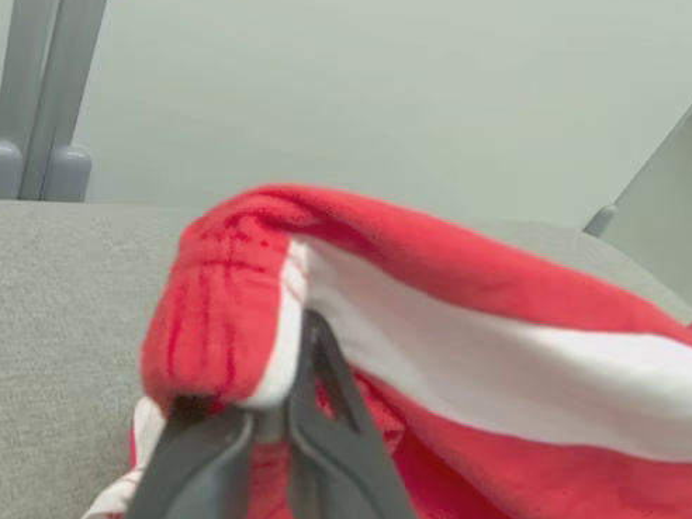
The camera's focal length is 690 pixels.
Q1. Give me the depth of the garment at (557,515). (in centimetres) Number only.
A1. 13.4

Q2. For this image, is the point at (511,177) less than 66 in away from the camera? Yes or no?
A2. Yes

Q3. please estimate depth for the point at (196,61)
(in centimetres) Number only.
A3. 67.9

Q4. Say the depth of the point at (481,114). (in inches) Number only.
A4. 37.3

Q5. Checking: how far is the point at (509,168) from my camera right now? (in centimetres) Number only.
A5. 105.2

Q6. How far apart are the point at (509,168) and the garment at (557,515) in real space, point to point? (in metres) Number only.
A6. 0.956

